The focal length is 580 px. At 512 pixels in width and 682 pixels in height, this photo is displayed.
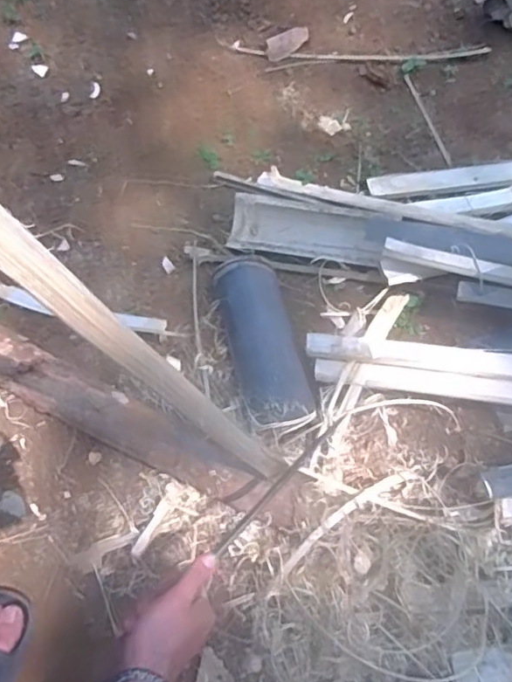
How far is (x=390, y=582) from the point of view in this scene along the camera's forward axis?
0.653 m

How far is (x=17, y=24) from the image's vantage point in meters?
1.106

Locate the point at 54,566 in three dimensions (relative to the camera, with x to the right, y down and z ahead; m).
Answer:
(-0.235, 0.264, 0.681)

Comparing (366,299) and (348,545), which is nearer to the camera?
(348,545)

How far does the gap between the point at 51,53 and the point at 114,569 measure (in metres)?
0.916

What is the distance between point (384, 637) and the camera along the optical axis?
623mm

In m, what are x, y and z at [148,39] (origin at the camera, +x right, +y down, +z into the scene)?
(-0.201, -0.562, 1.090)

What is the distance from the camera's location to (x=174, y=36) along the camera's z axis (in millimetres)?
1090

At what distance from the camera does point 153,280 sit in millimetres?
848

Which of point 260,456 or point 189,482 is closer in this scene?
point 260,456

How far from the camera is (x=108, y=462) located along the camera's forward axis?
73.1 cm

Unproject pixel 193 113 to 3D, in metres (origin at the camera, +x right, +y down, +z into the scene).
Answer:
(-0.108, -0.397, 1.017)

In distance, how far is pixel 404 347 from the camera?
0.749 m

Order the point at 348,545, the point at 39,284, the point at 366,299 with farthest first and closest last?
the point at 366,299 > the point at 348,545 > the point at 39,284

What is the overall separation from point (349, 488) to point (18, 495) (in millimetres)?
404

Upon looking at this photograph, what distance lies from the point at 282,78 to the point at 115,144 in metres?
0.318

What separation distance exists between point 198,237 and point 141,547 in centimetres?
45.0

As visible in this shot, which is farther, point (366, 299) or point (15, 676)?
point (366, 299)

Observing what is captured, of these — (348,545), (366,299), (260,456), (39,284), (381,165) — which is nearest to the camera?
(39,284)

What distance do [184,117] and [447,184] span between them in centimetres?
45.9

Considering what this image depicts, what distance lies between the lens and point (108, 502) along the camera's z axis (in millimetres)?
712

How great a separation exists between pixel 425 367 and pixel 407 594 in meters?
0.270

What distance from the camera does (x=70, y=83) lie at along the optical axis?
41.06 inches
